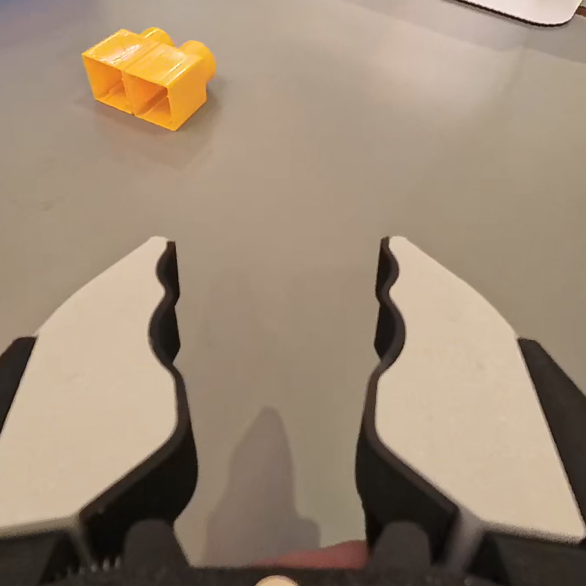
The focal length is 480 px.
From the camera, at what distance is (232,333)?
221 millimetres

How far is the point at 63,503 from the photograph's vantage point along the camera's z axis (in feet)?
0.21

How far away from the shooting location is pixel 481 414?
0.252 feet

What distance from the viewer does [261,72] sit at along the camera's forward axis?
34.0 cm

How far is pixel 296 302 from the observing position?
0.23 metres

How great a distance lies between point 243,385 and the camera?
0.21 m

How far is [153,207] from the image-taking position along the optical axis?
260mm

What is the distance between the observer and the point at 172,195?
10.48 inches

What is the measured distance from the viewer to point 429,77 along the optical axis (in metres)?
0.35
